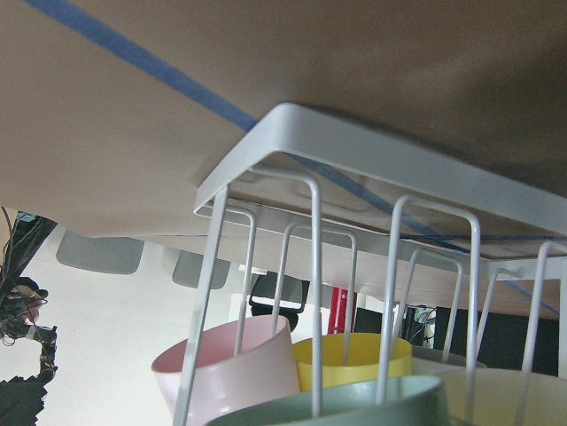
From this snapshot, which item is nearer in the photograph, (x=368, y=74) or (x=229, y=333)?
(x=368, y=74)

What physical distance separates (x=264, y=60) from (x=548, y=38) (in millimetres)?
61

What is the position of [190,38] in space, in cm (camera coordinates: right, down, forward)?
(-2.2, -4.2, 9.7)

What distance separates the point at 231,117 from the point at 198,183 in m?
0.09

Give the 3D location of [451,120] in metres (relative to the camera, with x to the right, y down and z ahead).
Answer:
(0.047, -0.027, 0.116)

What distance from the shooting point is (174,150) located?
17.6cm

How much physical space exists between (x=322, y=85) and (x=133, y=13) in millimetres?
48

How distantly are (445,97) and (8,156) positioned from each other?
22.8cm

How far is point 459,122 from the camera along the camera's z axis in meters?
0.12

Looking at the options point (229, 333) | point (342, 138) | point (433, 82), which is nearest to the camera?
point (433, 82)

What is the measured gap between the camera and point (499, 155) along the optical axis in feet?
0.44

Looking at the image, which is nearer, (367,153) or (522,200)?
(367,153)

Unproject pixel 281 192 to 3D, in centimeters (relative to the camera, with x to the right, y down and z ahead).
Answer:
(-0.1, -1.2, 21.6)

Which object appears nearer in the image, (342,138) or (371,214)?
(342,138)

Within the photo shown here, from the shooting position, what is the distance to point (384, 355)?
148mm

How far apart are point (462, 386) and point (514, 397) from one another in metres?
0.02

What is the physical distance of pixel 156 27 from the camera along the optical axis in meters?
0.09

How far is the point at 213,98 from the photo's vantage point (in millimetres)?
124

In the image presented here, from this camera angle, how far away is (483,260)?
1.018ft

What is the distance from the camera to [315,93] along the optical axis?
0.11m

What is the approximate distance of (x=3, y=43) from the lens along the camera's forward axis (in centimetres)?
11.1

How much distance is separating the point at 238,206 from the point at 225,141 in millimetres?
82

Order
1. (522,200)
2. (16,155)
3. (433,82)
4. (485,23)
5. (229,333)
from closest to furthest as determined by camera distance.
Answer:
(485,23), (433,82), (522,200), (16,155), (229,333)
